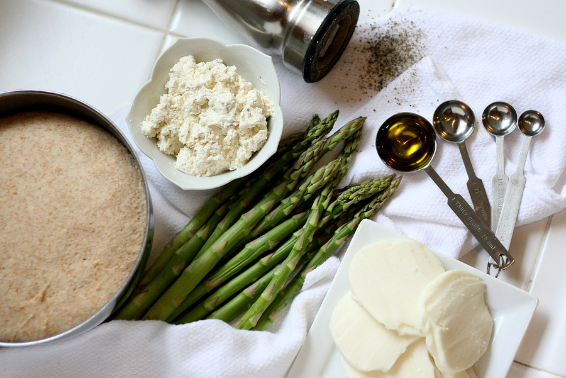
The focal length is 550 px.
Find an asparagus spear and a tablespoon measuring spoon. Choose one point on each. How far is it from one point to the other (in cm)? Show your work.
Asparagus spear: at (256, 268), depth ≈ 37.2 cm
Tablespoon measuring spoon: at (417, 155), depth ≈ 39.6 cm
Gap in the image plane ≈ 13.8 cm
Depth gap = 39.6 − 37.2 = 2.4 cm
Distance = √(gap in the image plane² + depth gap²) = √(13.8² + 2.4²) = 14.0 cm
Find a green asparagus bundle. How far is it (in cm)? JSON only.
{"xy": [262, 234], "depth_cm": 38.5}
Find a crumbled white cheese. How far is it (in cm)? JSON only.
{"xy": [208, 118], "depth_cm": 34.7}
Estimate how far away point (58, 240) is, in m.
0.312
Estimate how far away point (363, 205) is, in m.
0.392
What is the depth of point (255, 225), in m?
0.380
